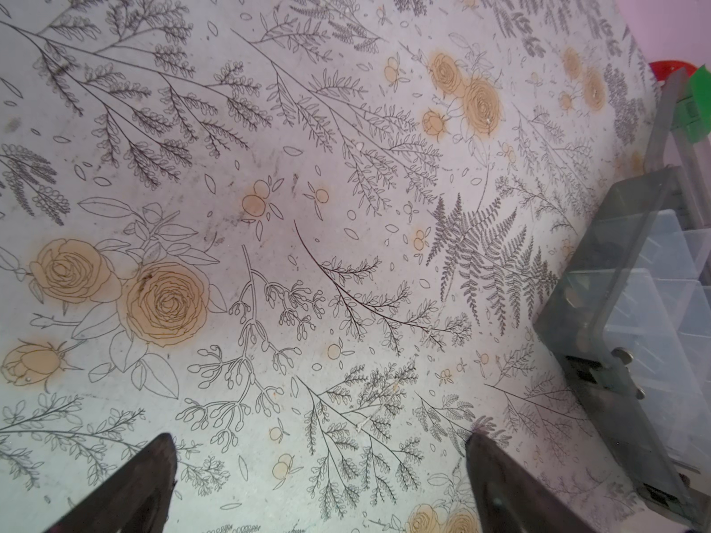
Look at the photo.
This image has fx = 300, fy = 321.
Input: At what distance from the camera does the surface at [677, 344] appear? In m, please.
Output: about 0.272 metres
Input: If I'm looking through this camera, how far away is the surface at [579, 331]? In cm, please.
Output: about 25.4 centimetres
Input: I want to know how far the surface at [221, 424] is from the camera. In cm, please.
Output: about 15.0 centimetres
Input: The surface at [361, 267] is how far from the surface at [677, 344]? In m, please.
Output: about 0.274 metres
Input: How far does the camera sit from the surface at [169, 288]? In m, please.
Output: about 0.141 metres
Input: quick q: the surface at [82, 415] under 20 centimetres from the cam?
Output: yes
